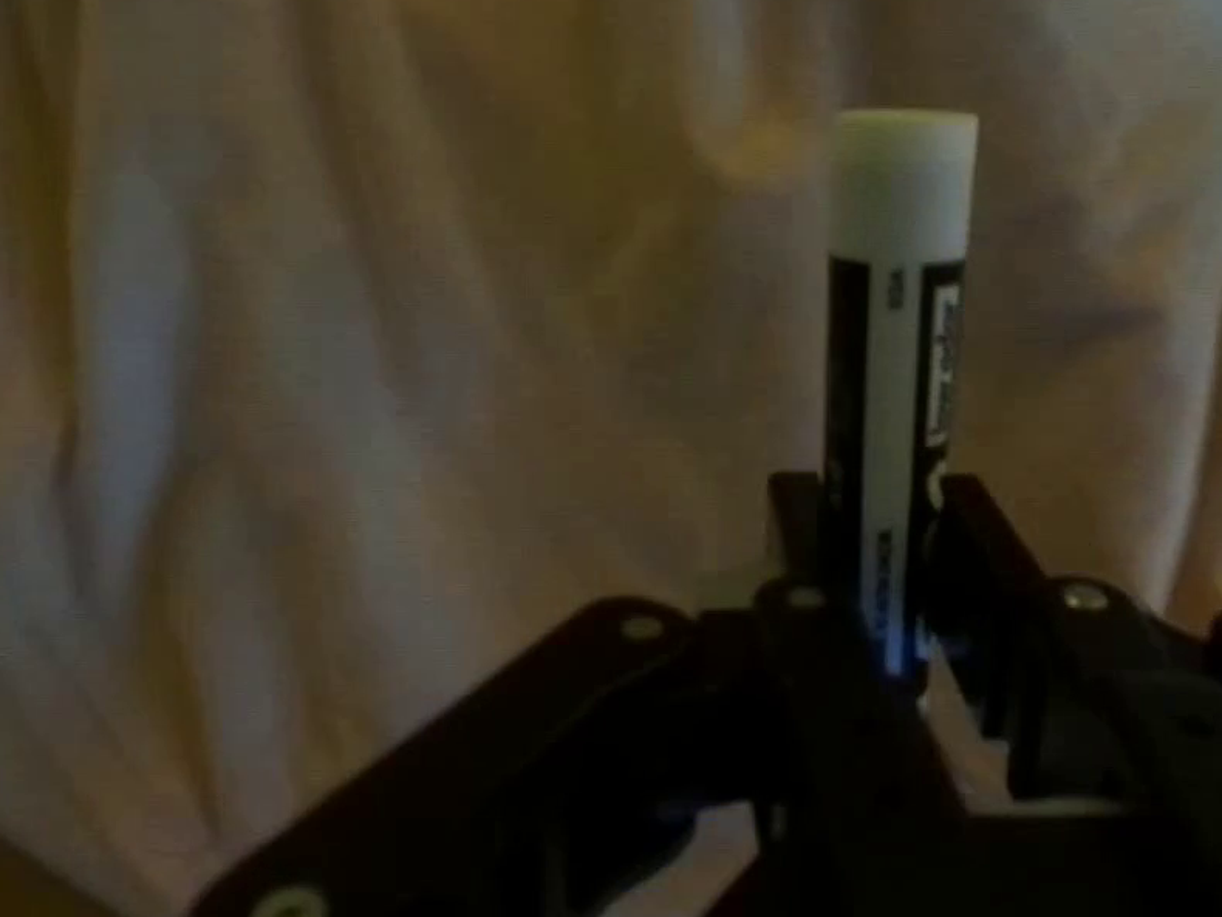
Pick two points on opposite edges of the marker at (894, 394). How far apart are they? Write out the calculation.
Physical span: about 1.6 cm
Edges: (826, 389), (954, 399)
Span in the image = sqrt((954 - 826)^2 + (399 - 389)^2) = 128 px
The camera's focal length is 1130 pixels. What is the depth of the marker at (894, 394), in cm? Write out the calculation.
Depth = focal length * physical span / span in the image = 1130 * 1.6 / 128 = 14.1 cm
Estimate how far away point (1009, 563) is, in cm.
14.1
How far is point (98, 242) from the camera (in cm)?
20.6
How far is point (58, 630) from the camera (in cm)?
22.8
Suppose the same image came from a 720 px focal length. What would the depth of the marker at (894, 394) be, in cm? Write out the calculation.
Depth = focal length * physical span / span in the image = 720 * 1.6 / 128 = 9.0 cm
